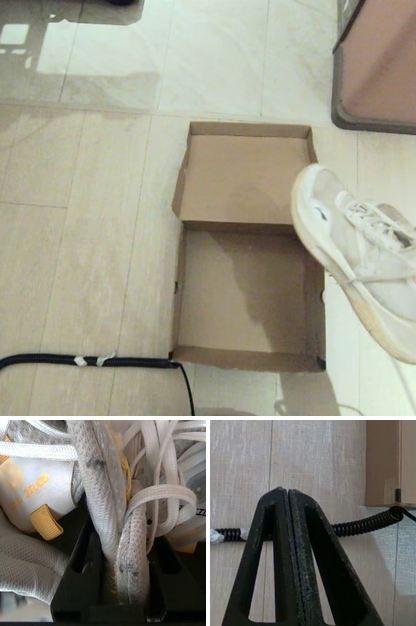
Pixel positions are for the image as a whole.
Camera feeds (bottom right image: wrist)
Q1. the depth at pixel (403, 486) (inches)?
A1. Its depth is about 26.2in.

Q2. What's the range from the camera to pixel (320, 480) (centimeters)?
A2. Maybe 65.0cm.

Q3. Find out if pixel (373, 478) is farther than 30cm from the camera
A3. yes

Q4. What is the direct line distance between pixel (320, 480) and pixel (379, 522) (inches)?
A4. ~4.4in

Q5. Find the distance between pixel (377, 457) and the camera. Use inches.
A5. Pixel (377, 457) sits about 23.9in away.

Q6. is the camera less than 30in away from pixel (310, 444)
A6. yes

